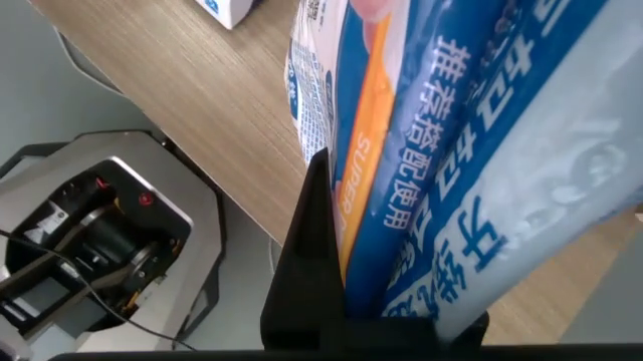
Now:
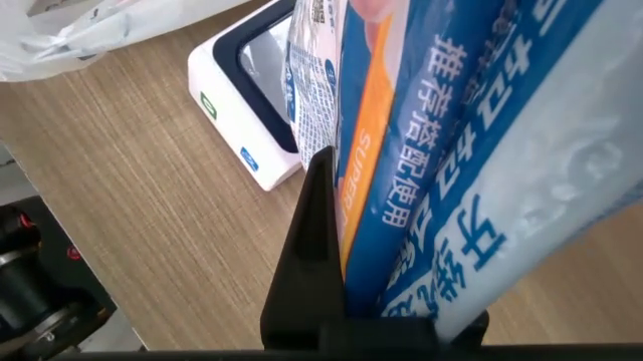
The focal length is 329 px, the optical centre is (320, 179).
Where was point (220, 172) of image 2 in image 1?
[203, 31]
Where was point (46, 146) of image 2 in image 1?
[88, 30]
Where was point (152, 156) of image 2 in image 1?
[155, 27]
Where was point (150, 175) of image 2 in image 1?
[157, 39]
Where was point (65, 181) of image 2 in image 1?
[106, 50]
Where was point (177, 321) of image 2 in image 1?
[196, 126]
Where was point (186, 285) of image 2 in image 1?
[197, 104]
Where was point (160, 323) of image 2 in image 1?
[186, 128]
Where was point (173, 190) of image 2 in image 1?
[174, 46]
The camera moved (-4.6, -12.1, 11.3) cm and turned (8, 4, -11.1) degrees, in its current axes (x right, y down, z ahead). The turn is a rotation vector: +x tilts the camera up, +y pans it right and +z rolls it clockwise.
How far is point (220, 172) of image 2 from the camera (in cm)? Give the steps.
In image 1: (203, 31)
Lens distortion: small
Without the rotation = (203, 31) rotated by (-8, -4, 11.1) degrees = (210, 59)
Disparity in y = 59 - 172 = -113 px
Pixels from centre = 59 - 179 = -120 px
Depth = (focal length * move down - pixels from centre * move ahead) / disparity = (329 * (-12.1) - (-120) * 11.3) / (-113) = (-3980.9 - (-1356)) / (-113) = -2624.9 / (-113) = 23.2 cm
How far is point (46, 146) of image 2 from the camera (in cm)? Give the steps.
In image 1: (88, 30)
Lens distortion: small
Without the rotation = (88, 30) rotated by (-8, -4, 11.1) degrees = (97, 34)
Disparity in y = 34 - 146 = -112 px
Pixels from centre = 34 - 179 = -145 px
Depth = (focal length * move down - pixels from centre * move ahead) / disparity = (329 * (-12.1) - (-145) * 11.3) / (-112) = (-3980.9 - (-1638.5)) / (-112) = -2342.4 / (-112) = 20.9 cm
